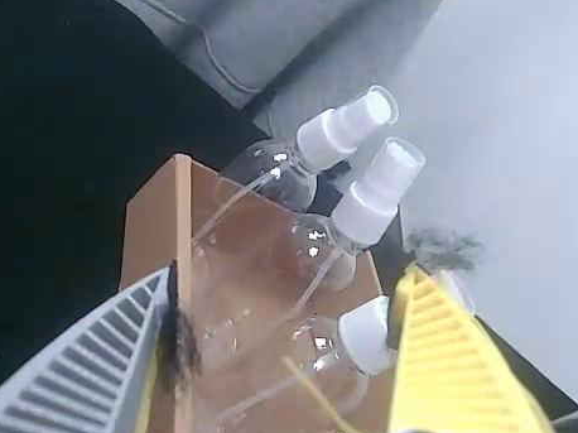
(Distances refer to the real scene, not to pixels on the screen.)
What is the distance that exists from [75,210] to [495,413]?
0.859ft

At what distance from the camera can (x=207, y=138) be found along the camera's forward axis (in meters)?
0.446

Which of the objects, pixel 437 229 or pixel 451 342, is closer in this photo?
pixel 451 342

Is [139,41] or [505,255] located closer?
[139,41]

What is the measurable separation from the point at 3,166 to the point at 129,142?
0.098 m

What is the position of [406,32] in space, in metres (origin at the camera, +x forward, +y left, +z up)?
(0.704, -0.143, 0.224)

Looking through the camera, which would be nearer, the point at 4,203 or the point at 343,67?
the point at 4,203

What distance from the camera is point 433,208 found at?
1058 mm

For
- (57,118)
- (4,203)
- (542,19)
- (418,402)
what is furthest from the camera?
(542,19)

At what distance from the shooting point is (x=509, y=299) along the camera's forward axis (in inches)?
35.80

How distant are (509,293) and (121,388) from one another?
0.897 meters

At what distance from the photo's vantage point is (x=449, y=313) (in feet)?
0.380

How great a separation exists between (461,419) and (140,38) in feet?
1.448

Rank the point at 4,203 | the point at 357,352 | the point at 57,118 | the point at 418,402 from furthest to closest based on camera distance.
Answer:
the point at 57,118 > the point at 4,203 > the point at 357,352 > the point at 418,402

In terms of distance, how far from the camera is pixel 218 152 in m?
0.444

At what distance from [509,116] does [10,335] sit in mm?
869

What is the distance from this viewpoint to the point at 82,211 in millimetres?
309

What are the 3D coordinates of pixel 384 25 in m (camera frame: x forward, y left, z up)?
(0.692, -0.114, 0.228)

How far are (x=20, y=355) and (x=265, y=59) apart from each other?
51.4 centimetres

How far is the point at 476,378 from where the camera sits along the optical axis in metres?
0.098

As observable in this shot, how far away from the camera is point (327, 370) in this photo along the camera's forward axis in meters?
0.211

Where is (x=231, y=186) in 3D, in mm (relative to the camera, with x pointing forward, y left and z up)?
(289, 29, 15)

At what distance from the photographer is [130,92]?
40.8 centimetres
